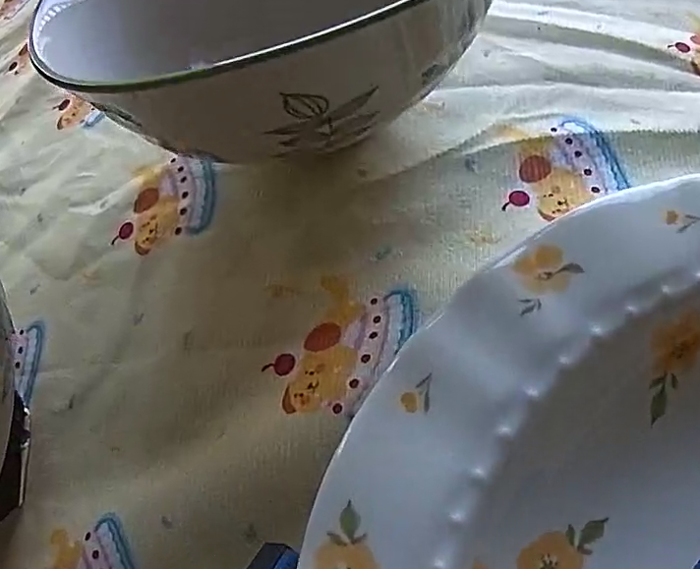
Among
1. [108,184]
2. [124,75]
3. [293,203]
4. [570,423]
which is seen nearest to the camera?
[570,423]

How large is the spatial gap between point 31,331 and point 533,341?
0.155 m

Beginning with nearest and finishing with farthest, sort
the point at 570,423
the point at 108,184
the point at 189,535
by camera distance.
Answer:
the point at 570,423, the point at 189,535, the point at 108,184

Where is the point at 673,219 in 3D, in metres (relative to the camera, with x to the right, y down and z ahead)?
(0.064, -0.015, 0.110)

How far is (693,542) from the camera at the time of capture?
0.337ft

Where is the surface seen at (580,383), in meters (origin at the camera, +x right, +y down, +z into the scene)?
(0.042, 0.018, 0.104)

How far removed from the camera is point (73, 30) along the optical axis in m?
0.142

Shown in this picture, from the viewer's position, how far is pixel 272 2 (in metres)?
0.175

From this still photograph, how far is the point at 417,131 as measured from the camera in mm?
177

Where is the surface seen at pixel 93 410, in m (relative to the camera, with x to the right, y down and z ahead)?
(-0.074, 0.032, 0.158)

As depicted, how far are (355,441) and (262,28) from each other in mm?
131

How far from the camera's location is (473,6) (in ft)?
0.391

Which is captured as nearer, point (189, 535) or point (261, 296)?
point (189, 535)

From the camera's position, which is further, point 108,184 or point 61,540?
point 108,184

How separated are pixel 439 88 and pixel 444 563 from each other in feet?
0.471

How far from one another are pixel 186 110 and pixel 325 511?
0.081 m

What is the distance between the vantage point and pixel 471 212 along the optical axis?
15.9 cm

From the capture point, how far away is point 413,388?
0.106m

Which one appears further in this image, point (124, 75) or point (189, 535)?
point (124, 75)

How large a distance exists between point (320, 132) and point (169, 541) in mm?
99

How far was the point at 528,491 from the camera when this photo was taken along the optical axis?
0.102 metres

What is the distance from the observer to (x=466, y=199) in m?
0.162

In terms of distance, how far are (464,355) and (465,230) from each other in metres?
0.058
